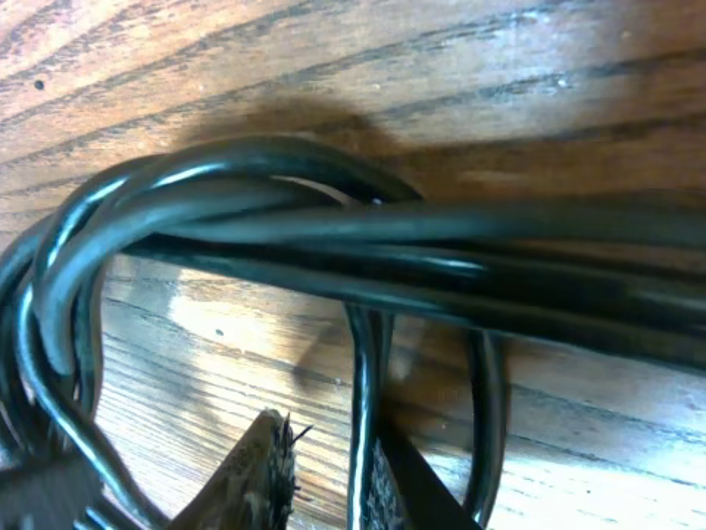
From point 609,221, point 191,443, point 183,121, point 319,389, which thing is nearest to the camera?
point 609,221

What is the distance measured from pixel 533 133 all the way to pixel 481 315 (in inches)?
0.91

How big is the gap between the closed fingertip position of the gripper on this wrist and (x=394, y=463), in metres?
0.025

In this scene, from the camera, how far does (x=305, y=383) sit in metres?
0.101

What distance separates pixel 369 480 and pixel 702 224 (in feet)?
0.238

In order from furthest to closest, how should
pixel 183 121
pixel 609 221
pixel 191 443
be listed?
pixel 191 443
pixel 183 121
pixel 609 221

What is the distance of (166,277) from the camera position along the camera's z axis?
0.342 ft

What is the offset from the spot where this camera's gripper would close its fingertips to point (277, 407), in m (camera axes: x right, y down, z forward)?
(-0.014, -0.001, 0.016)

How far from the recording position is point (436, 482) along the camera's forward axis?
0.067 meters

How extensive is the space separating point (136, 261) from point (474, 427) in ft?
0.261

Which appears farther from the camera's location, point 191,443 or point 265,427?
point 191,443

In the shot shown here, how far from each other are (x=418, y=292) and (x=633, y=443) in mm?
40

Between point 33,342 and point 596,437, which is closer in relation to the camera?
point 596,437

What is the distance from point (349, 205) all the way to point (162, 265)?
57mm

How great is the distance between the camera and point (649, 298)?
0.055 metres

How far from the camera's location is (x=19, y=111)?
0.098 meters

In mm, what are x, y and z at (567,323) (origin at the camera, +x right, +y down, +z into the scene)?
(26, 7, 59)

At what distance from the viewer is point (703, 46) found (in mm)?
45

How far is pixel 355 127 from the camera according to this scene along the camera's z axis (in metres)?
0.065

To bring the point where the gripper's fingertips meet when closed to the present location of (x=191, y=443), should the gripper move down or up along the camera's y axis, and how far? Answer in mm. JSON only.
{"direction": "down", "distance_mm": 21}

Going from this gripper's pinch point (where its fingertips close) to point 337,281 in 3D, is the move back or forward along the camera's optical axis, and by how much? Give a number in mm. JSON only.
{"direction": "back", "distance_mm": 28}

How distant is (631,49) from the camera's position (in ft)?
0.154

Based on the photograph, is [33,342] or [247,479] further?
[33,342]

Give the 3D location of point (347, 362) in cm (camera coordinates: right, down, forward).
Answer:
(-0.1, 1.9, 9.1)

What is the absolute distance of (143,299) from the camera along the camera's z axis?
0.373 ft

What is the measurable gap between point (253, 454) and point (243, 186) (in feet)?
0.132

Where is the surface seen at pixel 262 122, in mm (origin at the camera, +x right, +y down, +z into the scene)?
(-14, -21, 71)
